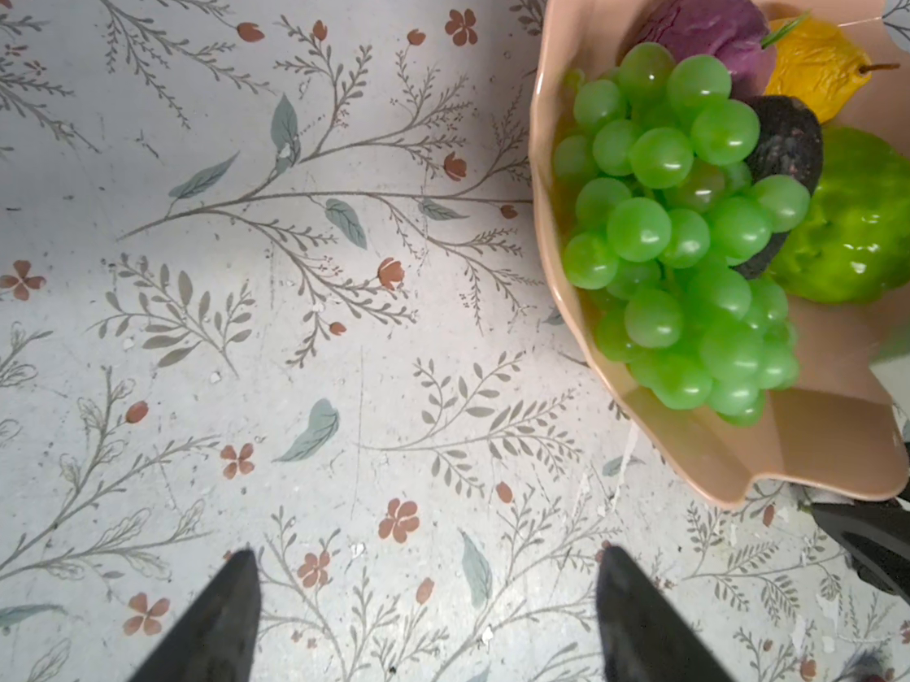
**Question:** If something struck the yellow fruit at pixel (823, 65) on its right as seen in the photo, would the yellow fruit at pixel (823, 65) move toward the middle or the edge of the frame?
**Answer:** The middle.

**Question:** Would shifting the gripper to the left, as the camera sees it, shrink its sideways misalignment with the yellow fruit at pixel (823, 65)?
**Answer:** No.

**Question:** Assuming x increases rightward, does the purple fruit at pixel (703, 20) have a larger x-coordinate than the image's centre pixel?
**Answer:** Yes.

**Question:** To slip past the purple fruit at pixel (703, 20) without contact, should the gripper travel along the left or right part of the frame?
**Answer:** Left.

